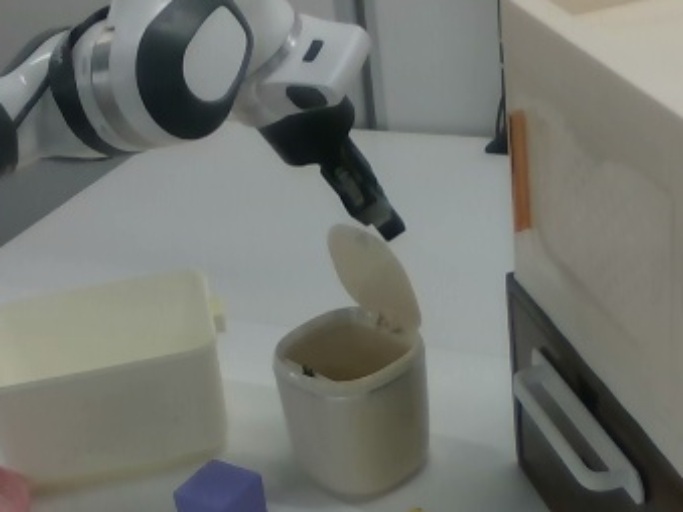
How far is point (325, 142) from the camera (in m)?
0.982
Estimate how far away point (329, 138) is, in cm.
98.2
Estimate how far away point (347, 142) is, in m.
1.038
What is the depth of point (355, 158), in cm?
101.9
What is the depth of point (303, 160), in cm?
99.4
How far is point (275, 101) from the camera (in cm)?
93.6
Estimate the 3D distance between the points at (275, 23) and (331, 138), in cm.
10.7
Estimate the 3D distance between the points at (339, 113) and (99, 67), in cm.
21.3
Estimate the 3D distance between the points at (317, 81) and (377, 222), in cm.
19.3
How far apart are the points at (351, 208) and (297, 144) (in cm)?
6.9
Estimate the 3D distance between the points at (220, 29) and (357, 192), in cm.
19.9
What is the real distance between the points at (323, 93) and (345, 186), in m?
0.108
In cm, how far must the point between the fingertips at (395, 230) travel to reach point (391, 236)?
1.5
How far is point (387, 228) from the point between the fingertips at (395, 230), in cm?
2.2
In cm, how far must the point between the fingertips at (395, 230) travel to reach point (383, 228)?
2.5
